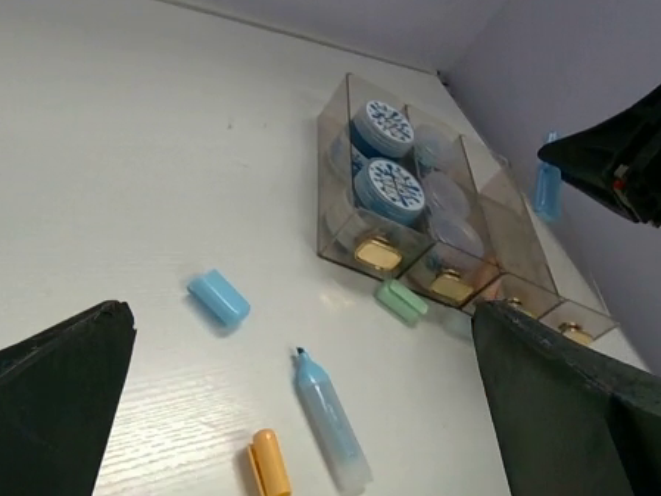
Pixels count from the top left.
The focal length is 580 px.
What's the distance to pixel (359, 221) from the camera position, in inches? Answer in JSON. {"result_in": 18.5}
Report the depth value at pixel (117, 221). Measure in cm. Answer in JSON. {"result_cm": 40.7}
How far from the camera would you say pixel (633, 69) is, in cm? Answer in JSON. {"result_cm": 74.4}
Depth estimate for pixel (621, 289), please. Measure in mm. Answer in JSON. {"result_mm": 761}
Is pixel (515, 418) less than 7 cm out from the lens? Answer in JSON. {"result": false}
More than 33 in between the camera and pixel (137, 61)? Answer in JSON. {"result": false}
